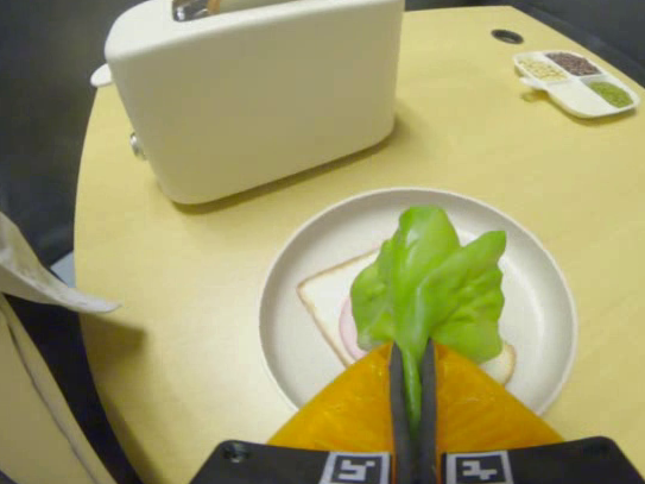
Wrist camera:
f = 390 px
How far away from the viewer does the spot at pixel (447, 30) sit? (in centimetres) 50 centimeters
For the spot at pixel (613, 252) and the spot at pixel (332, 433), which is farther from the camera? the spot at pixel (613, 252)
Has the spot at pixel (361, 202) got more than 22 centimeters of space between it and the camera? yes
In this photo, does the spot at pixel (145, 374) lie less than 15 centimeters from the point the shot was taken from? no
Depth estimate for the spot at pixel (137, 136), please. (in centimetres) 25 centimeters
